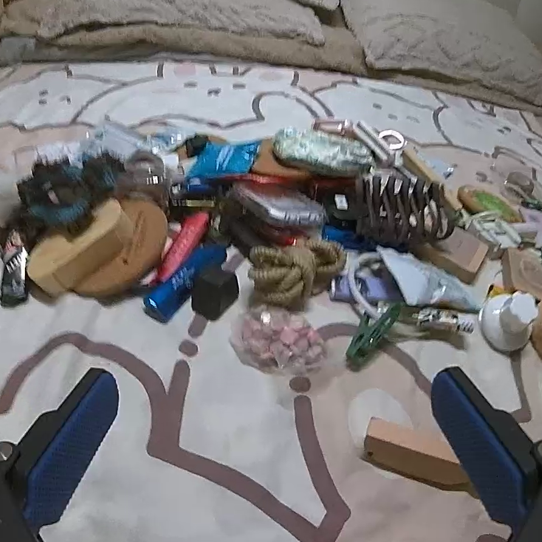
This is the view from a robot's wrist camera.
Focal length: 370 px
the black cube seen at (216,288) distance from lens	25.5 centimetres.
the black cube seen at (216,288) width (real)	3.2 centimetres.
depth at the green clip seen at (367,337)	24.2 centimetres.
